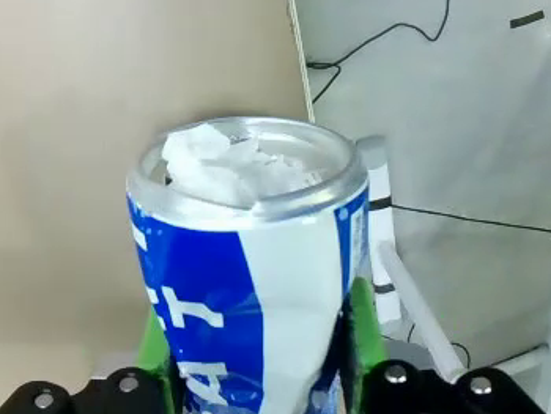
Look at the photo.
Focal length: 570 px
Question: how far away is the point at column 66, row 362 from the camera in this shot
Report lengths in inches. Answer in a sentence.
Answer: Measured from the camera, the point at column 66, row 362 is 6.6 in away.

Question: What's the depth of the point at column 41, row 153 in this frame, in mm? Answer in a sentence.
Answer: From the lens, the point at column 41, row 153 is about 136 mm away.

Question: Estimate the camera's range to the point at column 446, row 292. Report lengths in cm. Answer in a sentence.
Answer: In this image, the depth of the point at column 446, row 292 is roughly 131.3 cm.

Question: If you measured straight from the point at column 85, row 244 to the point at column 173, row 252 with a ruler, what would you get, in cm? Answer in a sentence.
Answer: A straight line from the point at column 85, row 244 to the point at column 173, row 252 would be 5.6 cm long.

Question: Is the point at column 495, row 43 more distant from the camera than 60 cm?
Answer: yes

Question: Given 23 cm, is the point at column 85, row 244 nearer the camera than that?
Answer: yes

